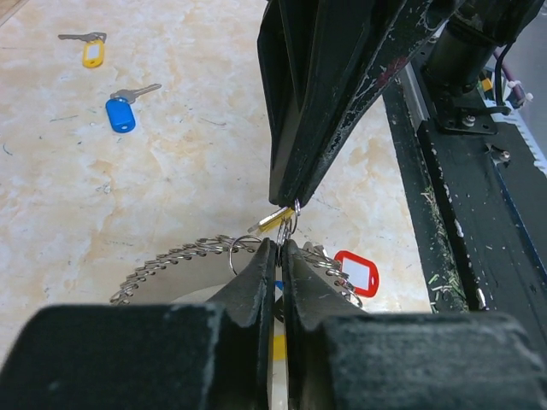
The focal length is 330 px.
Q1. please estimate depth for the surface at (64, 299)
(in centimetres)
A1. 22.3

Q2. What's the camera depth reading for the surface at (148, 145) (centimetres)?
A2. 31.1

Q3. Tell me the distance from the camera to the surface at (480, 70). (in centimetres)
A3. 38.4

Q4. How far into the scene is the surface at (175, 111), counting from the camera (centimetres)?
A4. 34.1

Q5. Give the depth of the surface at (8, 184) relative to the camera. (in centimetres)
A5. 26.9

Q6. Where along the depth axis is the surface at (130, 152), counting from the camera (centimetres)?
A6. 30.3

